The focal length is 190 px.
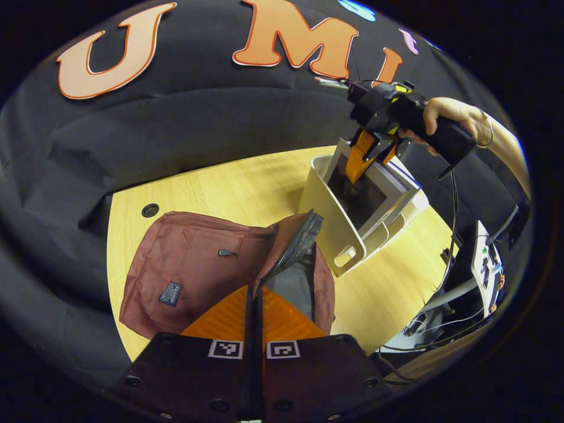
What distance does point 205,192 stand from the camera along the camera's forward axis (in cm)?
51.7

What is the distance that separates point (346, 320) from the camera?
1.117 feet

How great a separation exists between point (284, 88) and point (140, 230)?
57.4 centimetres

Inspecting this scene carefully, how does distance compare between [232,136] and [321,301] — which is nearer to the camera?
[321,301]

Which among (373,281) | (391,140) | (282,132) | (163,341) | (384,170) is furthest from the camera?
(282,132)

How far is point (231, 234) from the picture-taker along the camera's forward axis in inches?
13.57

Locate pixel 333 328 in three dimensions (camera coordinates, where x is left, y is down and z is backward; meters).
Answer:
(-0.125, 0.283, -0.325)

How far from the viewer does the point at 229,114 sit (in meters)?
0.411

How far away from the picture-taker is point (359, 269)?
43.6 centimetres

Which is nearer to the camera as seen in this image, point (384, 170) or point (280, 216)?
point (384, 170)

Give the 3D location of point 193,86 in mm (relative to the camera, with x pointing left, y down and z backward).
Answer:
(174, -315, -289)

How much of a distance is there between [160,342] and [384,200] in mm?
341

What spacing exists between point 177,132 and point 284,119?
12.12 inches

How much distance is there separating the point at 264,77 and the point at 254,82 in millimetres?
28

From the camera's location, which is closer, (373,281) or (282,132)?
(373,281)

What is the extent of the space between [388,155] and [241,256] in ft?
1.033

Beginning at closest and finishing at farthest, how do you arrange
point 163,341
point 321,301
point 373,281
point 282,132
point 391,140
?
point 163,341 < point 391,140 < point 321,301 < point 373,281 < point 282,132

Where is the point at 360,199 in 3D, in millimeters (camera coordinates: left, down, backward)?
(-152, -26, -339)

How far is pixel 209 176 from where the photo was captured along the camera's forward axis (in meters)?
0.563

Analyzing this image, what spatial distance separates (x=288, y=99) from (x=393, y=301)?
66.8cm

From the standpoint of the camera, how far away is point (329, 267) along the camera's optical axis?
431 millimetres

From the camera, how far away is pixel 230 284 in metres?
0.283

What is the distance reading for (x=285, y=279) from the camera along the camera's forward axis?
0.351 m
